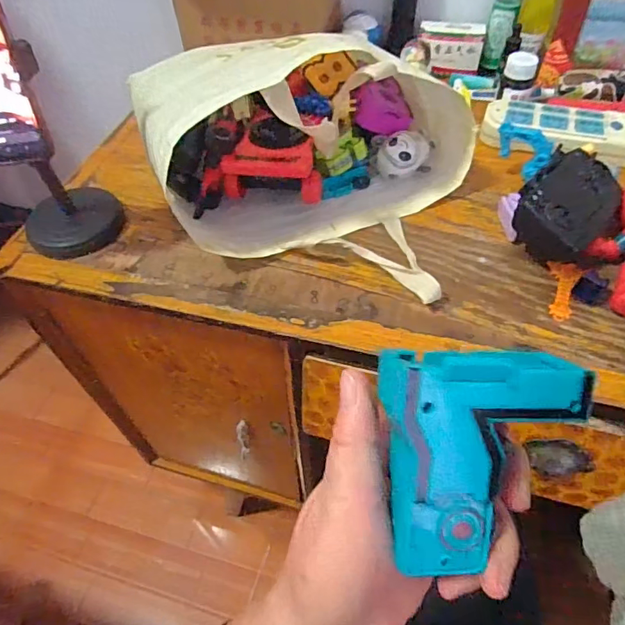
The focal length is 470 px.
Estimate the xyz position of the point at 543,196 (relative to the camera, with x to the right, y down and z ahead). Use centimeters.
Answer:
(22.6, -11.1, 47.8)

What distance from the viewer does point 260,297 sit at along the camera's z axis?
0.509 metres

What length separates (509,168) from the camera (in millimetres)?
647

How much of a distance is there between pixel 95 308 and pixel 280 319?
0.256 metres

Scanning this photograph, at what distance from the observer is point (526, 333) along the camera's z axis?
0.465m

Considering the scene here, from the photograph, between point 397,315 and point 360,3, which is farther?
point 360,3

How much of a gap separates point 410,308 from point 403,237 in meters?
0.100

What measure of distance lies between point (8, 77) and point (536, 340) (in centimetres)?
52.7

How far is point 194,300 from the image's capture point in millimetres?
510

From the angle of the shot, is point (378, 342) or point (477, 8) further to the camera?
point (477, 8)

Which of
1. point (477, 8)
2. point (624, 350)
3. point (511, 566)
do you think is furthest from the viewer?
point (477, 8)

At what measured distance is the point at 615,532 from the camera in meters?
0.163

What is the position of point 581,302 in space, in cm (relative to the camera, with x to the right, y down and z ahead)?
(27.2, -0.8, 48.6)

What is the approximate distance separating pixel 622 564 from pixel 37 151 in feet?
1.692

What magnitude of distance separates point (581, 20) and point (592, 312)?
49.8cm

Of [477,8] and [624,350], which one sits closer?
[624,350]

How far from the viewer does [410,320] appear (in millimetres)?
487

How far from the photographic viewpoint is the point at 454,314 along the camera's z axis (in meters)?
0.485

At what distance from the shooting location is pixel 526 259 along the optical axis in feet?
1.744

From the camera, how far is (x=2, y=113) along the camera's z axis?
425 millimetres

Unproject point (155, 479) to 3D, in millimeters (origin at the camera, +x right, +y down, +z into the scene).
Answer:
(-415, 444, 1205)

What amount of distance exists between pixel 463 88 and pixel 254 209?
0.419 metres

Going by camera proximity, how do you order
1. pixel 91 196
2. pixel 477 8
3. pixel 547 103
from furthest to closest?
1. pixel 477 8
2. pixel 547 103
3. pixel 91 196
